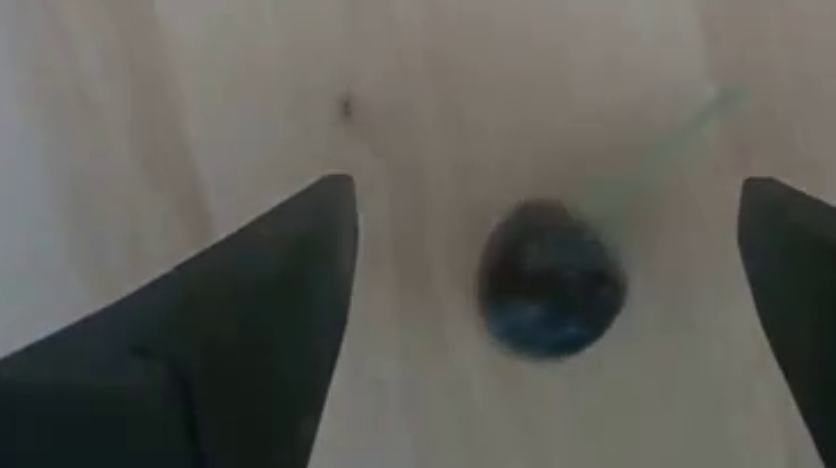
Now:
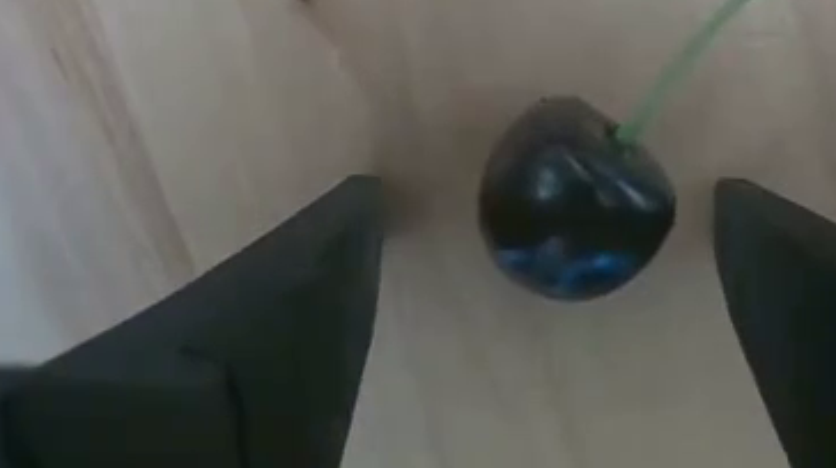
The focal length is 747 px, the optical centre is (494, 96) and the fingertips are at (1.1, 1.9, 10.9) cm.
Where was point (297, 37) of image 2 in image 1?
[339, 145]
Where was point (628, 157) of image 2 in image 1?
[594, 250]
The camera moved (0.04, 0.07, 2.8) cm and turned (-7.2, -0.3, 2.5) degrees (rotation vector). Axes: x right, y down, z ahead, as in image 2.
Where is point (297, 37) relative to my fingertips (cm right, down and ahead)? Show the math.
In image 1: (339, 145)
Lens distortion: small
Without the rotation = (339, 145) rotated by (7.2, 0.3, -2.5) degrees = (343, 58)
Disparity in x = 343 - 297 = 46 px
Pixels from centre = 343 - 494 = -151 px
Depth = (focal length * move right - pixels from centre * move ahead) / disparity = (747 * 0.04 - (-151) * 2.8) / 46 = (29.88 - (-422.8)) / 46 = 452.68 / 46 = 9.8 cm
Right of the camera = (x - centre x) * depth / focal length = (297 - 494) * 9.8 / 747 = -2.6 cm
Down from the camera = (y - centre y) * depth / focal length = (37 - 96) * 9.8 / 747 = -0.8 cm
From the fingertips = (right, down, depth) - fingertips = (-2.6, -0.8, 9.8) - (1.1, 1.9, 10.9) = (-3.7, -2.7, -1.1) cm
Would closing now pinch that exact spot? no
